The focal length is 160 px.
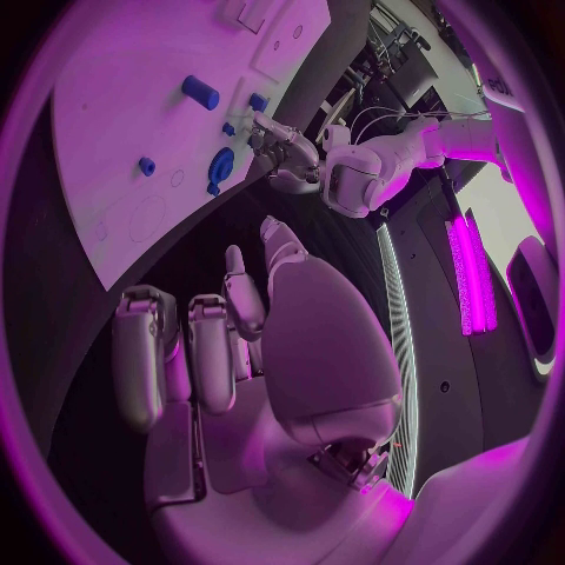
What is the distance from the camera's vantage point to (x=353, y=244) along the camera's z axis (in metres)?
1.655

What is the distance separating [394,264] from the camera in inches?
70.72

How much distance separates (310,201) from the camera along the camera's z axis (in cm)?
141.8

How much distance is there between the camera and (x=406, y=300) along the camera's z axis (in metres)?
1.376

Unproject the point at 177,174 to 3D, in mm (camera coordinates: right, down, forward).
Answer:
(-140, -120, 176)

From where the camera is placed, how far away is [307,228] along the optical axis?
47.01 inches

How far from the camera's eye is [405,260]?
166.4 centimetres

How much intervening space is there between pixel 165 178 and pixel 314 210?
140.8cm

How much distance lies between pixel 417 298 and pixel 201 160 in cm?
191.9

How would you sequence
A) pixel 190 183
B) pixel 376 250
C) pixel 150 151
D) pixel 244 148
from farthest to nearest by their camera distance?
pixel 376 250
pixel 244 148
pixel 190 183
pixel 150 151

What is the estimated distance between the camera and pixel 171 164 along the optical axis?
6.03 inches

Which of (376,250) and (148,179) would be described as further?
(376,250)

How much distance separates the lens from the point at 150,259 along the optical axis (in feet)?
0.766

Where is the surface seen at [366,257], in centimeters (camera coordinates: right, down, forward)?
(107.8, -24.6, 174.6)

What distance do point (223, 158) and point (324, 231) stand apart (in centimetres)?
123.6

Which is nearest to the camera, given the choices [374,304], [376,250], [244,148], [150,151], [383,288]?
[150,151]

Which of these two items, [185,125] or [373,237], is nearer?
[185,125]

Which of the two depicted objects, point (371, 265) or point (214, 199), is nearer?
point (214, 199)

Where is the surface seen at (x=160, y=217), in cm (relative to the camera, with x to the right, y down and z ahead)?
(-17.7, -7.9, 19.5)

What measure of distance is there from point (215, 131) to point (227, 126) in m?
0.021

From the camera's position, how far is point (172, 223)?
0.764 ft

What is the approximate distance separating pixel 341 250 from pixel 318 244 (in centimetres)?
36.1

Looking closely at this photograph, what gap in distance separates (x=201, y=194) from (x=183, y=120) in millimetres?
153
